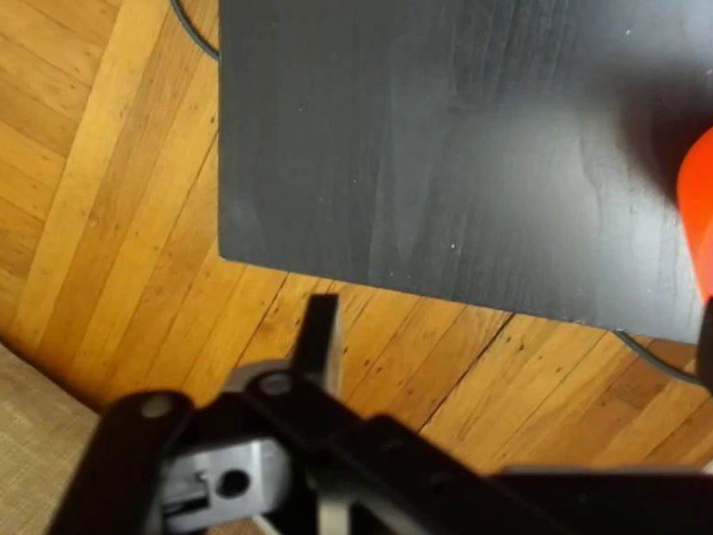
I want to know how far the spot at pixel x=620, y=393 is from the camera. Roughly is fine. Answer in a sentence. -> It's roughly 33 inches from the lens.
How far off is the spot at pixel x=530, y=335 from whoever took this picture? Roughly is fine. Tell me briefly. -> Looks like 33 inches.
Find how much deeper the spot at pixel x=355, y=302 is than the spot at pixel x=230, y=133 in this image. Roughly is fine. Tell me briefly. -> by 22 inches
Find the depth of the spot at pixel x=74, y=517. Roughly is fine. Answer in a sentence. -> The depth is 3 inches.
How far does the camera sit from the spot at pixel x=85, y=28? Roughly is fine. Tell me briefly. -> About 31 inches from the camera.
